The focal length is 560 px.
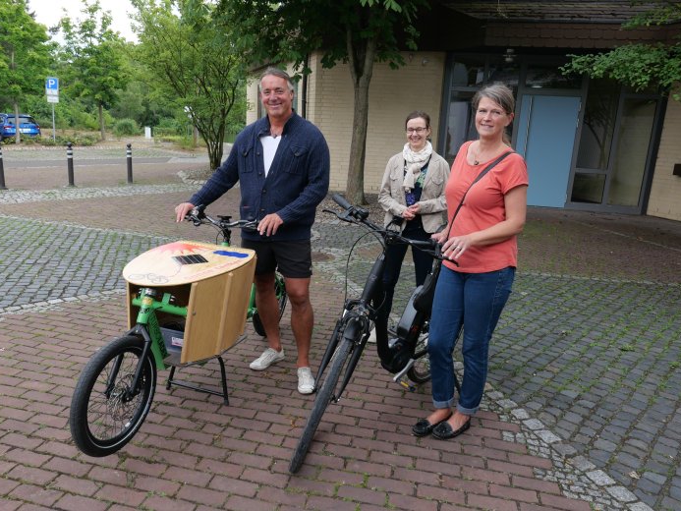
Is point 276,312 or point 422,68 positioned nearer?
point 276,312

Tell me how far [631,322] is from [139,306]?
484 cm

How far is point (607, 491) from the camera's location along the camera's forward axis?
117 inches

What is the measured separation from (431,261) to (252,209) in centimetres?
155

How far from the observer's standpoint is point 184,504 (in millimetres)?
2658

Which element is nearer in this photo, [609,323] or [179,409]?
[179,409]

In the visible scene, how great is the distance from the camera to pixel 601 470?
316cm

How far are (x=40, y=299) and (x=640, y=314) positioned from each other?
6174 millimetres

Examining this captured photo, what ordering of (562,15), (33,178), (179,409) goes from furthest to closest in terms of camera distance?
(33,178) → (562,15) → (179,409)

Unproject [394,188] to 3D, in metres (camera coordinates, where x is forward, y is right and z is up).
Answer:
(4.42, 0.43, 0.54)

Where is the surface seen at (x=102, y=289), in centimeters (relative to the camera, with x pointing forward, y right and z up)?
(588, -254, -36)

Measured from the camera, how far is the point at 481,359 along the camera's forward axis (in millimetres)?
3222

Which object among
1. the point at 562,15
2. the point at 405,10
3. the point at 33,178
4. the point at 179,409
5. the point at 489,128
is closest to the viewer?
the point at 489,128

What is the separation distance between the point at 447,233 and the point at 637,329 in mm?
3222

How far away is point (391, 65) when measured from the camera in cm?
1174

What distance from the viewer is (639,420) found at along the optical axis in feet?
12.3

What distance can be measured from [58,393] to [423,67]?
1221cm

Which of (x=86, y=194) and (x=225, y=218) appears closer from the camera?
(x=225, y=218)

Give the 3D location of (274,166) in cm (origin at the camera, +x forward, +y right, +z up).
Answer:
(359, -43, 58)

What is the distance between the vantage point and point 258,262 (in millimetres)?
3793

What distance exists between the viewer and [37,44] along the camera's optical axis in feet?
97.3

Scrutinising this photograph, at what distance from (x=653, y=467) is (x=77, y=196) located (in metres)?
12.1

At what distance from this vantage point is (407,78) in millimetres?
13900
